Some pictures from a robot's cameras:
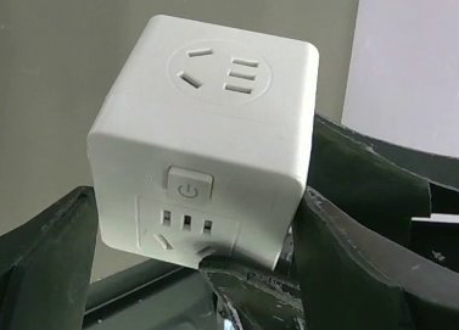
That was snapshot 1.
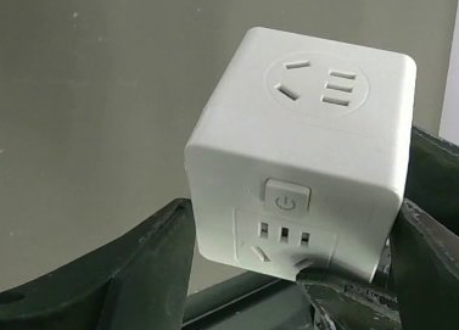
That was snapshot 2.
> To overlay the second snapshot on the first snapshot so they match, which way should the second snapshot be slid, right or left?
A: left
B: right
A
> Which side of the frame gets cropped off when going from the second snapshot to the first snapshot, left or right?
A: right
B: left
B
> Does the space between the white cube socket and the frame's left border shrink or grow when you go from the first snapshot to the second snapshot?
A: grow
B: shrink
A
